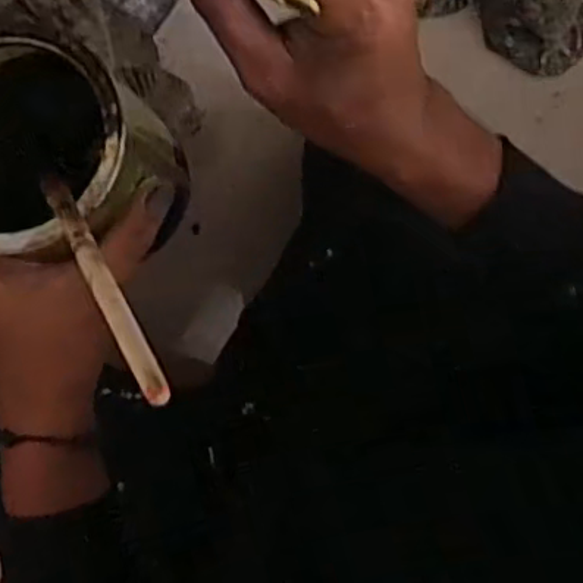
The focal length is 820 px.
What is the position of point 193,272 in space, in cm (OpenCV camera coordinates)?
(-11.1, -2.3, 95.6)

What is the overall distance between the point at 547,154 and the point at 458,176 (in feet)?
1.942

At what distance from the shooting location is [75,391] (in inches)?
16.58

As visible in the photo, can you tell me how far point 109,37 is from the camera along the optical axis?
2.156 feet

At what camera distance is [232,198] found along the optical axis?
938mm

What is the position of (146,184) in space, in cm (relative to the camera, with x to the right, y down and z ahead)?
(-6.6, -5.0, 38.3)

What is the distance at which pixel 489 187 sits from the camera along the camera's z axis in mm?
381

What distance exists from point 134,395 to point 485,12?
572mm

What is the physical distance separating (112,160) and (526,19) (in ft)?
2.257

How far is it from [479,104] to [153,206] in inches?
25.45

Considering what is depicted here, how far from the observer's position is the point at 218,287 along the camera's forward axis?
956mm

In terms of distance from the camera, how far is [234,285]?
955 millimetres

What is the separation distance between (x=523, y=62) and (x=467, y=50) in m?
0.066

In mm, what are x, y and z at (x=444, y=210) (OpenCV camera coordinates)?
(73, -39, 384)

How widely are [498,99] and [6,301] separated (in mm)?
687

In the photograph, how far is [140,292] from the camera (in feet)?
3.111

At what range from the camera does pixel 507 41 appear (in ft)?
2.981

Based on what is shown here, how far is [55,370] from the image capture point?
0.411m
